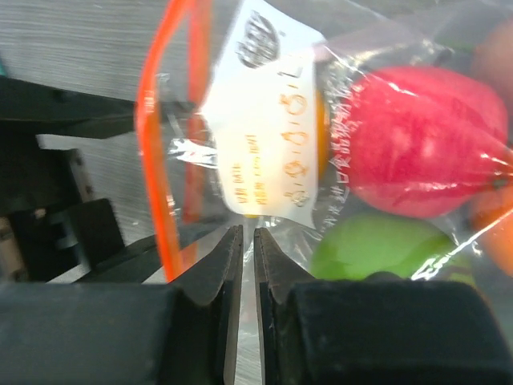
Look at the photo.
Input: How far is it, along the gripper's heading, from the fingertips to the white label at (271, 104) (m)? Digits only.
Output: 0.049
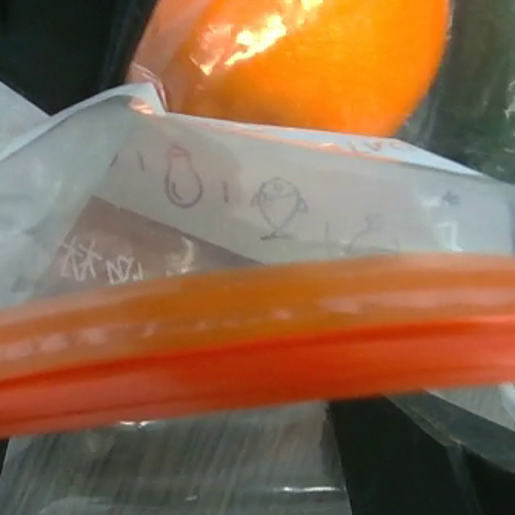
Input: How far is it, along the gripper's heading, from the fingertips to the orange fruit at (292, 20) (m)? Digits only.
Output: 0.033
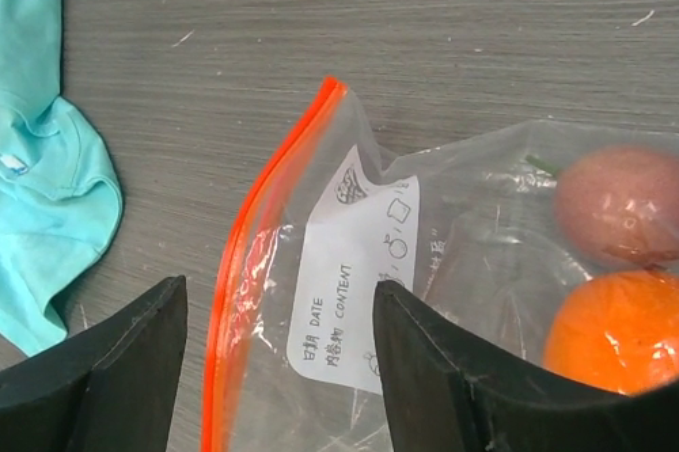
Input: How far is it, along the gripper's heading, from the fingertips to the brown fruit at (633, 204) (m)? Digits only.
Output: 0.071
